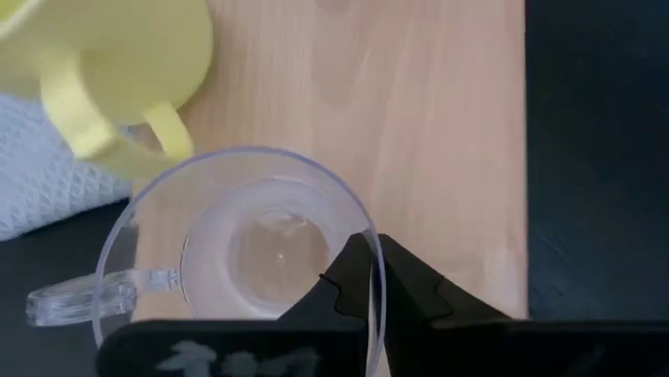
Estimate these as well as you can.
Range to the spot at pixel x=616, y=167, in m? approximately 0.198 m
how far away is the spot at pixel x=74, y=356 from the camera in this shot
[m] approximately 0.197 m
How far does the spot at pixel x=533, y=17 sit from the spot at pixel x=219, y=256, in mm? approximately 216 mm
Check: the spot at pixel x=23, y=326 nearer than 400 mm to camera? yes
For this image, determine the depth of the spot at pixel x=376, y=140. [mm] approximately 158 mm
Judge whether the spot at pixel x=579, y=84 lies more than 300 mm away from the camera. no
